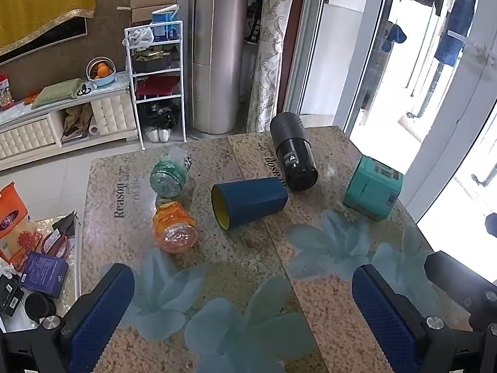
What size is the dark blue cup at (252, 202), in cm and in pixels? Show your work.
Real span ≈ 12.9 cm
Edge pixels: (213, 208), (287, 197)
Span in the image = √((287 - 213)² + (208 - 197)²) = 75 px
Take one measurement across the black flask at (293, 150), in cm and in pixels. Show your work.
Real span ≈ 7.1 cm
Edge pixels: (276, 156), (310, 145)
Span in the image = √((310 - 276)² + (156 - 145)²) = 36 px
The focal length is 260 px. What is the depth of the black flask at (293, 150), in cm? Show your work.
Distance from the camera = focal length · real span / span in the image = 260 · 7.1 / 36 = 51.3 cm
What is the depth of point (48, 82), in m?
1.38
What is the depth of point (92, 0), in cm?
110.2
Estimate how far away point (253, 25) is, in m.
1.48
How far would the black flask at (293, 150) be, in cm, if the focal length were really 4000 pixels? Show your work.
Distance from the camera = focal length · real span / span in the image = 4000 · 7.1 / 36 = 788.9 cm
